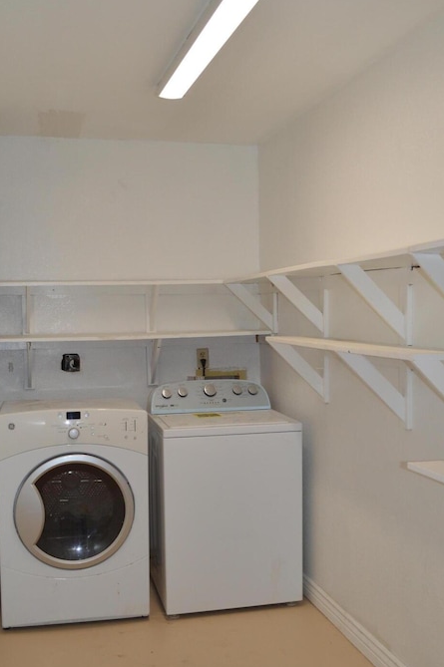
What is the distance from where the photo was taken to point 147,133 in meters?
4.03

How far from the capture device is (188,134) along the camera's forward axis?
4.06 meters

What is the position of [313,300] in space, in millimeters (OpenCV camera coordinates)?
(434, -155, 3636)

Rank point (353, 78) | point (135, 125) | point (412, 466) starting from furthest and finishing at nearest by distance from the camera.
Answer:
point (135, 125)
point (353, 78)
point (412, 466)

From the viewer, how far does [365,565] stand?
3.08 meters

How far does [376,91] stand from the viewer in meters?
2.91

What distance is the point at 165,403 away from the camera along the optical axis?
397cm

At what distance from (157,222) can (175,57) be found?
1.52m

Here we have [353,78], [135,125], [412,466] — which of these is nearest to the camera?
[412,466]

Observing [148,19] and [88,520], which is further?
[88,520]

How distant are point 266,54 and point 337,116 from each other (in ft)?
1.86

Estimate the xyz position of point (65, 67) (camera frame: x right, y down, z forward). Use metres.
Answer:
(-0.59, -1.01, 2.94)

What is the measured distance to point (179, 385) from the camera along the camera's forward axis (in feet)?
13.2

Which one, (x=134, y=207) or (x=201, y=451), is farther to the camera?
(x=134, y=207)

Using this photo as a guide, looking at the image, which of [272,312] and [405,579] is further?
[272,312]

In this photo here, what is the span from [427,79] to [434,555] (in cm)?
159

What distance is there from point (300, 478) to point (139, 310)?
132 centimetres

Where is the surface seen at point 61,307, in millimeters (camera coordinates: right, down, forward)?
(-856, -138, 4117)

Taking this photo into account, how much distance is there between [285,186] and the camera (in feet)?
12.9

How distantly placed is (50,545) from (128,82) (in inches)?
79.4

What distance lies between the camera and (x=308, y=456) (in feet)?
12.2

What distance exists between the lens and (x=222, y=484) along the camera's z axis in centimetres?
349

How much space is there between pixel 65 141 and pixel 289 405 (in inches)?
72.2
